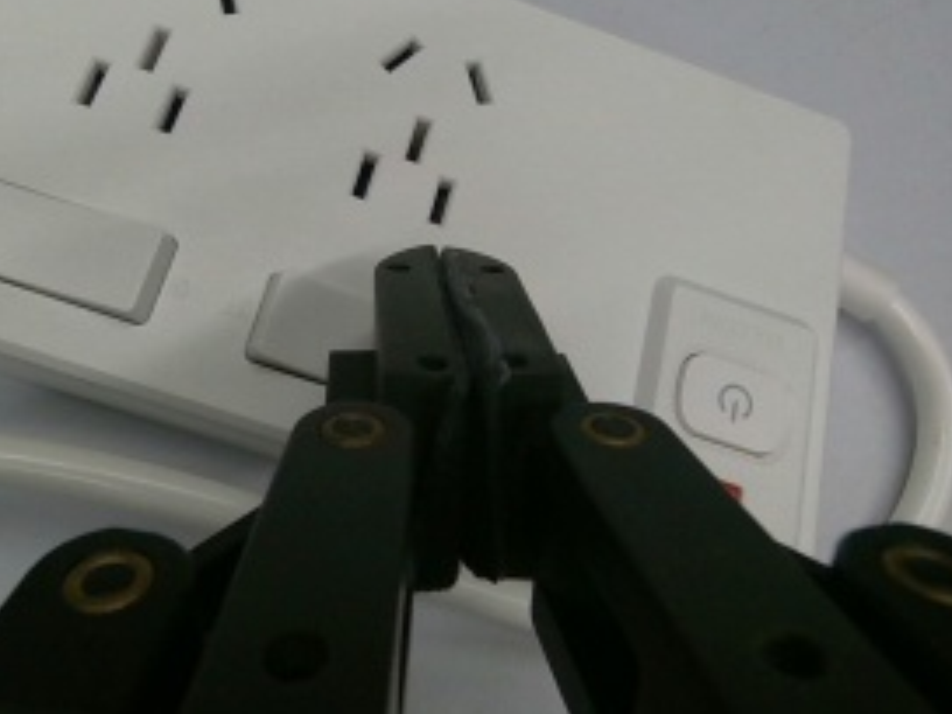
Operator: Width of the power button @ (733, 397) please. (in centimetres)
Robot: 1.3 cm
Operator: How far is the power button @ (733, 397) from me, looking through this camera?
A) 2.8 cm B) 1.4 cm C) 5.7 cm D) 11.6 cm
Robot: D
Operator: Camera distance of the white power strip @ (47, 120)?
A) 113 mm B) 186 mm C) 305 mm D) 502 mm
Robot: A
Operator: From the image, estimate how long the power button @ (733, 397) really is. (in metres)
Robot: 0.018 m
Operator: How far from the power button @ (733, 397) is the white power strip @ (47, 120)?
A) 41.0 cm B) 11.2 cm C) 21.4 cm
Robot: B
